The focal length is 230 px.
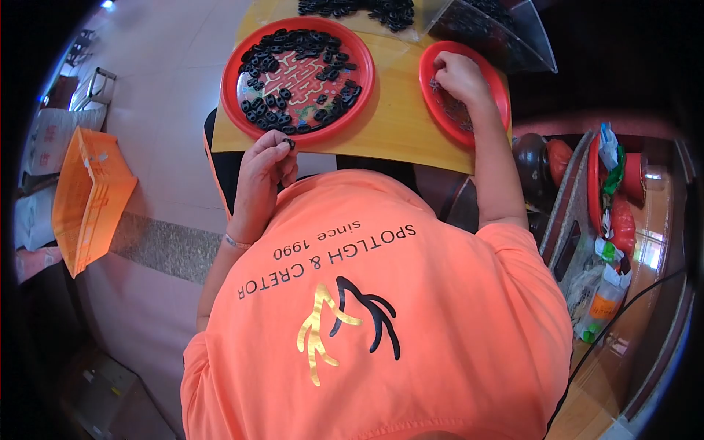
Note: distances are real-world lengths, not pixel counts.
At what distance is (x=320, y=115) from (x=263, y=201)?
0.16m

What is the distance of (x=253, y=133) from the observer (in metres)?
0.28

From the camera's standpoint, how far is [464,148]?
0.37 metres

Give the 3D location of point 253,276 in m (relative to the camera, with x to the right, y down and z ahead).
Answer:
(-0.094, 0.038, 0.184)

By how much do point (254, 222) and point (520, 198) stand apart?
387 millimetres

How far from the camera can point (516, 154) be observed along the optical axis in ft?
2.37

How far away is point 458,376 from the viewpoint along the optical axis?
119mm

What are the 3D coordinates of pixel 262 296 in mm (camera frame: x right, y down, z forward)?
(-82, 53, 173)

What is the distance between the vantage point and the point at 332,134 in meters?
0.33

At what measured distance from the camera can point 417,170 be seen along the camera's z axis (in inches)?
35.41

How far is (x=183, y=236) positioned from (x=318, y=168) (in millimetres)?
715

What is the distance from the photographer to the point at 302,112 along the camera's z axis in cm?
31.0

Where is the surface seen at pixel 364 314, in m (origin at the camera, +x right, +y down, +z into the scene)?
(0.004, 0.059, 0.157)

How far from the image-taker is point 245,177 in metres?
0.23

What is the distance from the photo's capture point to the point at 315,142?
12.93 inches

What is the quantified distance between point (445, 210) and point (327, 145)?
79.7cm

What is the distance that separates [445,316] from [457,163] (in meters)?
0.33

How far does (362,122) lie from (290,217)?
20.1 centimetres
